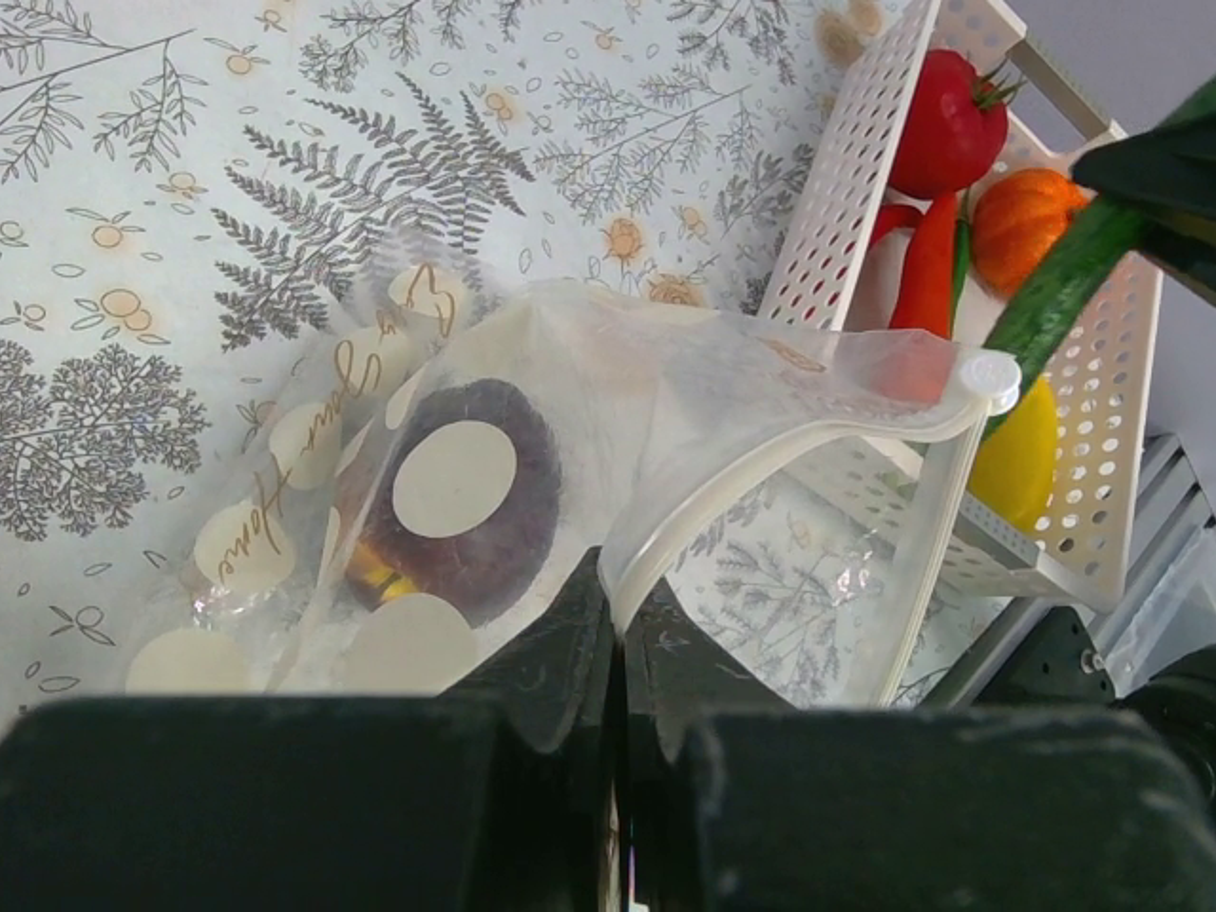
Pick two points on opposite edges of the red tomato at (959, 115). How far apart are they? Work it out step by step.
Actual span ~ 7.4 cm
Edges: (936, 197), (973, 67)
Span in pixels = sqrt((973 - 936)**2 + (197 - 67)**2) = 135 px
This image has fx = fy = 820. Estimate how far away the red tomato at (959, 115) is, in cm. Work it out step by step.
Distance = focal length * actual span / span in pixels = 820 * 7.4 / 135 = 44.9 cm
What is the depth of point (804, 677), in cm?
39.3
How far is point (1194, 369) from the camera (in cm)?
59.1
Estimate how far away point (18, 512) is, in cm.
25.0
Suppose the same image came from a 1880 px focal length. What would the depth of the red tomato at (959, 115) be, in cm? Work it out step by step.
Distance = focal length * actual span / span in pixels = 1880 * 7.4 / 135 = 103.1 cm
